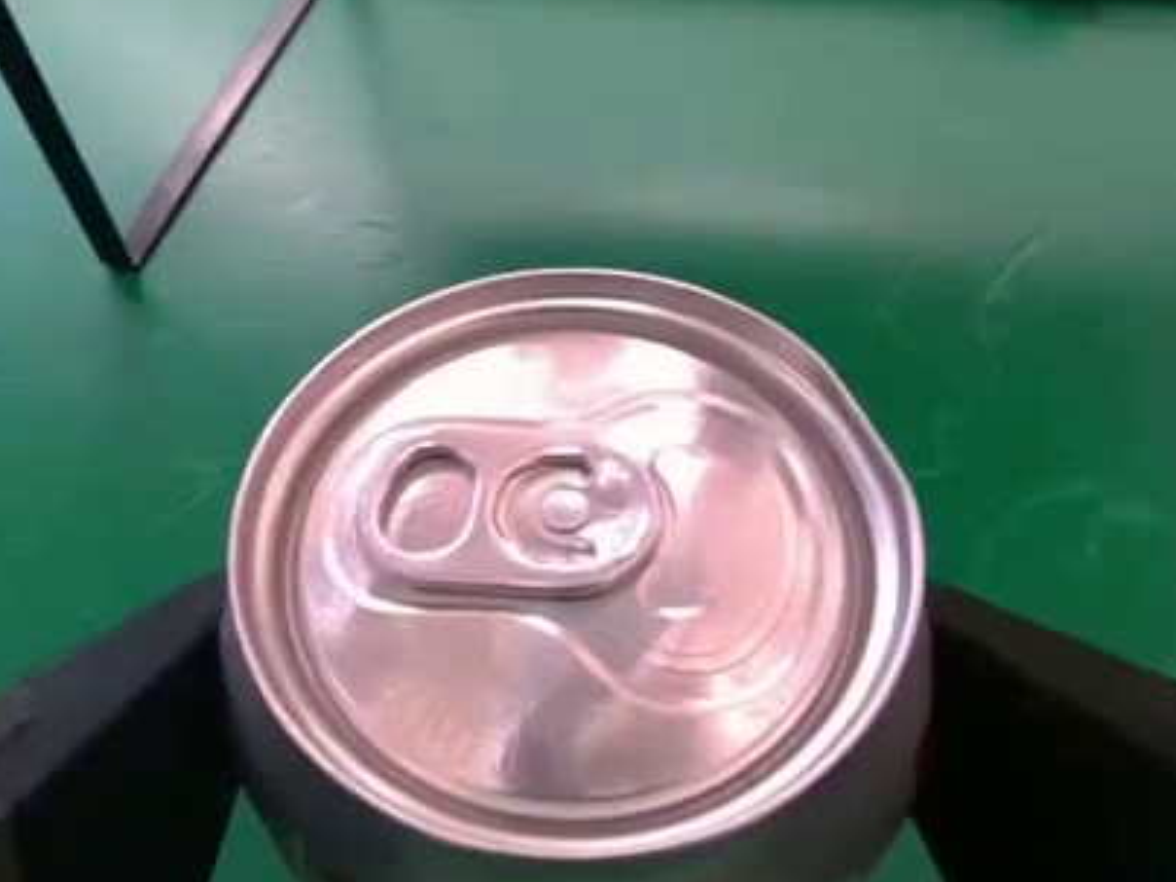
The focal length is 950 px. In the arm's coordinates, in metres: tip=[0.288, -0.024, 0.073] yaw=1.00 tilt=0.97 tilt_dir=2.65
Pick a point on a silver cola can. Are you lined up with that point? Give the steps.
Silver cola can: at (576, 643)
Where the gripper would land, going straight down: (585, 616)
Gap right in the image ≈ -0.001 m
Gap up in the image ≈ -0.017 m
Image right, in the arm's axes = (cos(yaw), sin(yaw)) = (cos(1.00), sin(1.00)) = (0.540, 0.841)
Image up, in the arm's axes = (-sin(yaw), cos(yaw)) = (-0.841, 0.540)
Move = gap right × image right + gap up × image up = -0.001 × (0.540, 0.841) + (-0.017) × (-0.841, 0.540) = (0.014, -0.010) m
New position = tip + move = (0.288, -0.024) + (0.014, -0.010) = (0.302, -0.034) m
Length of the move = √(0.014² + (-0.010)²) = 0.017 m
Lined up (within 0.02 m)? 0.017 < 0.02, so yes
